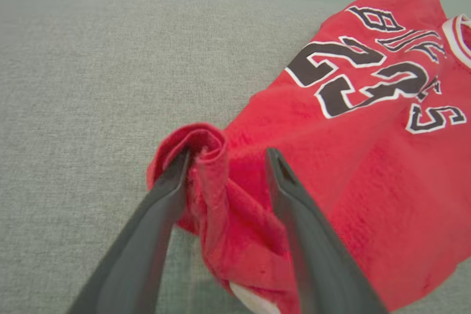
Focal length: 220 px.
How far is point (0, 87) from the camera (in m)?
0.16
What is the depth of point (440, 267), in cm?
11.5
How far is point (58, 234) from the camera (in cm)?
11.8
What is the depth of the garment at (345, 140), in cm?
13.8
